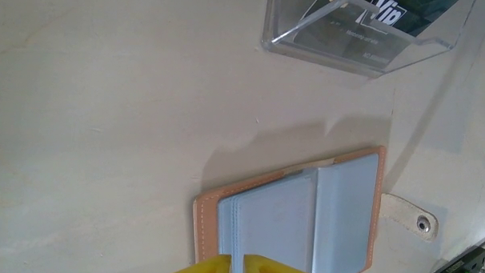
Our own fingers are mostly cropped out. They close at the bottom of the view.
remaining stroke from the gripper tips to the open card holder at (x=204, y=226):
5.4cm
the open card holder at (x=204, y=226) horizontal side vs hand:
Left
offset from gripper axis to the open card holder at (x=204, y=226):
1.6cm left and 2.7cm down
